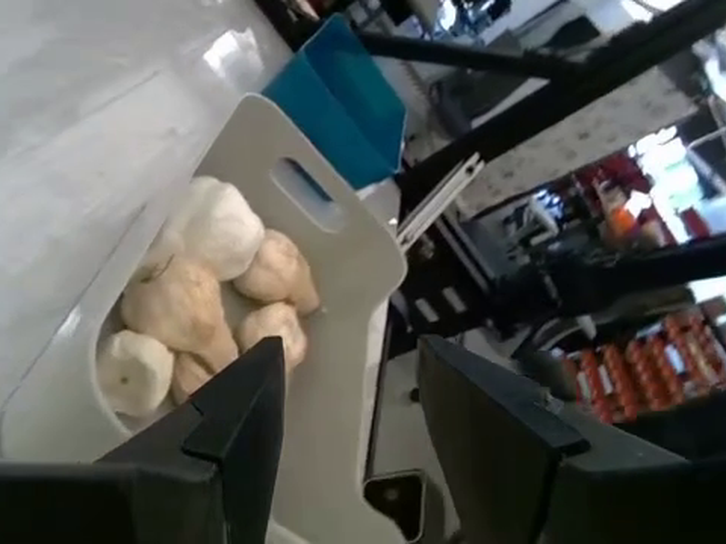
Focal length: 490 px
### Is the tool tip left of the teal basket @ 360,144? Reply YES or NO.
YES

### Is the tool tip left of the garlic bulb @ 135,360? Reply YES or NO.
NO

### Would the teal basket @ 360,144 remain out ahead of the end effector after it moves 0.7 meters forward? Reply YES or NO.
NO

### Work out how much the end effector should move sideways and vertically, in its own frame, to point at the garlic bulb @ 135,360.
left: 0.07 meters, down: 0.04 meters

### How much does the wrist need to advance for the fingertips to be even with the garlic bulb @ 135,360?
0.07 meters

